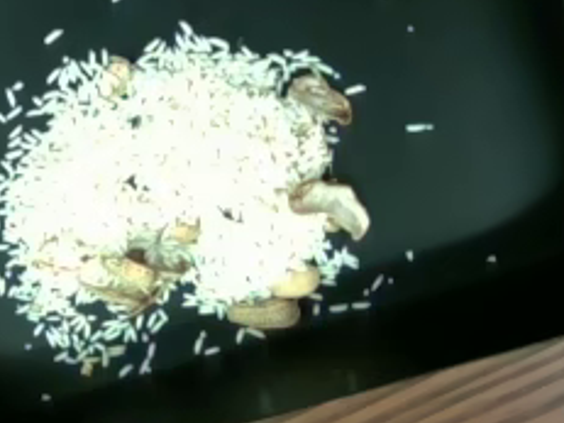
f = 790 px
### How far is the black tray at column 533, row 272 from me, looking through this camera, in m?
The camera is 0.301 meters from the black tray at column 533, row 272.

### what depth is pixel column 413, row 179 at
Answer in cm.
It's 28.9 centimeters away.

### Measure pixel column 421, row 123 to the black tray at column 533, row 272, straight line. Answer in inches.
It comes to 2.6 inches.

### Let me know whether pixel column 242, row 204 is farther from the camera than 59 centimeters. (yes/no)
No

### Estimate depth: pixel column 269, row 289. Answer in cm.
About 29.0 centimeters from the camera.

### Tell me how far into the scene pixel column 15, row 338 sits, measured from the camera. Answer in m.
Maybe 0.286 meters.

